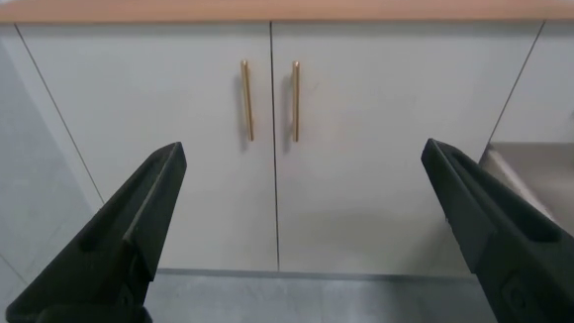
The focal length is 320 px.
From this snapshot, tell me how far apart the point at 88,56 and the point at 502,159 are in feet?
2.448

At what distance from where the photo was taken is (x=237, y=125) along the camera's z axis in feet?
1.908

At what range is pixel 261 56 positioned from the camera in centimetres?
50.4

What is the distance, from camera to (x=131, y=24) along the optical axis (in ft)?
1.565

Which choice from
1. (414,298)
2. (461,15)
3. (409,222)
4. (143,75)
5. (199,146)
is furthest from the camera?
(414,298)

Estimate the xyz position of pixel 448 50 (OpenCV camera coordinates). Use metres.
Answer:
(0.244, -0.168, 0.491)

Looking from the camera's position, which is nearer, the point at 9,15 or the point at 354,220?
the point at 9,15

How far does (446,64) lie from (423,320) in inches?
27.02

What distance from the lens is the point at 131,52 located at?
0.504 m

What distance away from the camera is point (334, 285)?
3.064 ft

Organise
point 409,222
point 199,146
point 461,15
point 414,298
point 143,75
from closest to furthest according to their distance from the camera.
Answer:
point 461,15 → point 143,75 → point 199,146 → point 409,222 → point 414,298

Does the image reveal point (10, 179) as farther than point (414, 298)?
No

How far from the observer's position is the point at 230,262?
83.8 centimetres

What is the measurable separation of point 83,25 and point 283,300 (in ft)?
2.585

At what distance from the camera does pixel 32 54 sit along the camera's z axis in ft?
1.683

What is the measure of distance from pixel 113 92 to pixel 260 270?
0.566 metres

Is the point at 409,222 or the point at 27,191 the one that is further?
the point at 409,222

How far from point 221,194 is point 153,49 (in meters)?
0.317

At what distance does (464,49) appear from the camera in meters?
0.490

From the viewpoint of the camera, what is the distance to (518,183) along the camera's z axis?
21.65 inches

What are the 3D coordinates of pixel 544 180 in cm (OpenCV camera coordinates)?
(51.9, 3.9, 65.1)

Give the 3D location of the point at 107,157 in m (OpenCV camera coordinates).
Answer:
(-0.357, -0.009, 0.631)

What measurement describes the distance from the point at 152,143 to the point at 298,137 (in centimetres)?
27.6
